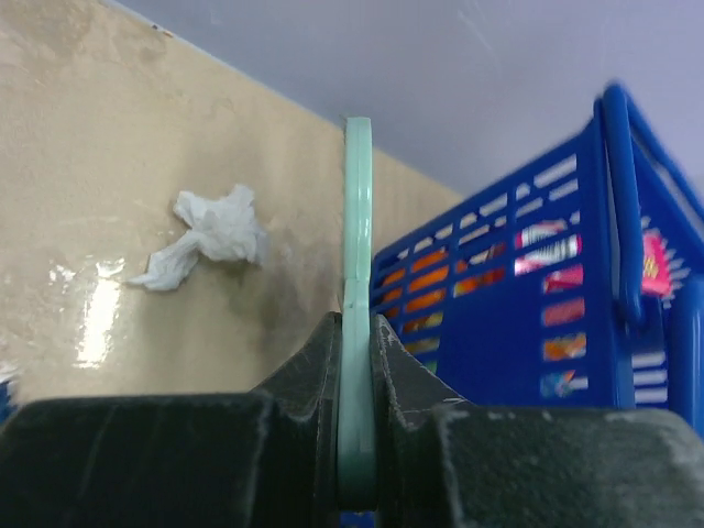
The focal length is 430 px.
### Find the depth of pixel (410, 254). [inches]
It's 12.5 inches away.

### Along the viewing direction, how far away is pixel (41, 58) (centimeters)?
23.6 centimeters.

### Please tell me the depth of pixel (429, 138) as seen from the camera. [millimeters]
Around 431 millimeters.

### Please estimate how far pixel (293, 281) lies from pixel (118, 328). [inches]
4.6 inches or so.

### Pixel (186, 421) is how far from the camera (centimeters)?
Pixel (186, 421) sits about 3.3 centimeters away.

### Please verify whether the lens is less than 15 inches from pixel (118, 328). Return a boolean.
true

